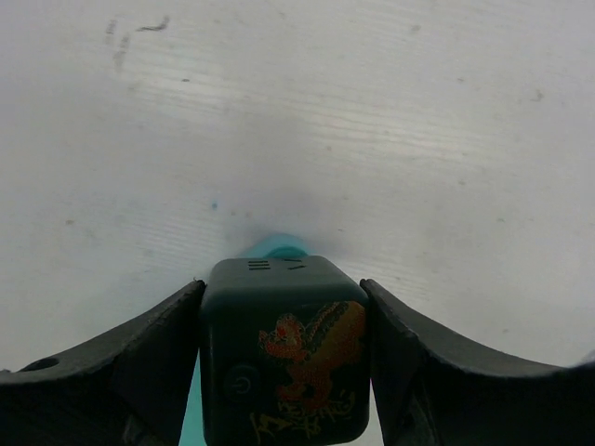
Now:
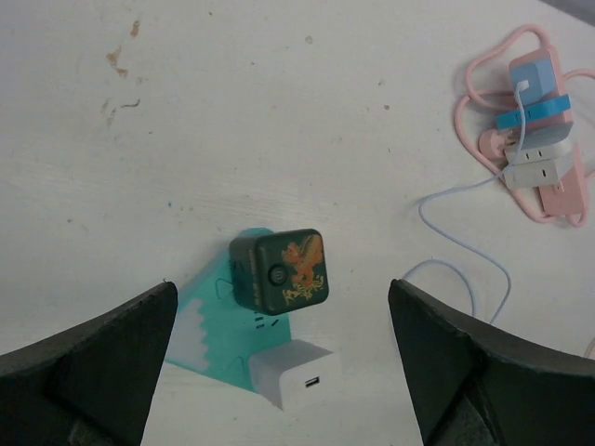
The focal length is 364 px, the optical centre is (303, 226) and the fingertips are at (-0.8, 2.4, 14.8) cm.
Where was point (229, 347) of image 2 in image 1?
out of view
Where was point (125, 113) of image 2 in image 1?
[145, 43]
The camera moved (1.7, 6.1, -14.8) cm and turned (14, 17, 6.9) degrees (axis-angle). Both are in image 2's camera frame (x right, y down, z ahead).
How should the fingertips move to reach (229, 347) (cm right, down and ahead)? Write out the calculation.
Match in image 1: out of view, so can't triangulate
Depth ~ 28.8 cm
Right of the camera = (x - centre x) * depth / focal length = (229 - 303) * 28.8 / 364 = -5.9 cm
Down from the camera = (y - centre y) * depth / focal length = (347 - 226) * 28.8 / 364 = 9.6 cm
Offset = (right, down, depth) - fingertips = (-5.9, 9.6, 28.8) - (-0.8, 2.4, 14.8) = (-5.1, 7.2, 14.0) cm
If I closed now, would that point be between the fingertips? no
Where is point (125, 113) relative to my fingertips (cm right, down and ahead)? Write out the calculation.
Match in image 1: (145, 43)
Lens distortion: small
Corrected for the turn = (145, 43) rotated by (-14, -17, -6.9) degrees = (-4, 148)
Disparity in x = -4 - 125 = -129 px
Pixels from centre = -4 - 303 = -307 px
Depth = (focal length * move right - pixels from centre * move ahead) / disparity = (364 * 1.7 - (-307) * (-14.8)) / (-129) = (618.8 - 4543.6) / (-129) = -3924.8 / (-129) = 30.4 cm
Right of the camera = (x - centre x) * depth / focal length = (125 - 303) * 30.4 / 364 = -14.9 cm
Down from the camera = (y - centre y) * depth / focal length = (113 - 226) * 30.4 / 364 = -9.4 cm
Offset = (right, down, depth) - fingertips = (-14.9, -9.4, 30.4) - (-0.8, 2.4, 14.8) = (-14.1, -11.8, 15.6) cm
If I closed now, would that point be between the fingertips? no
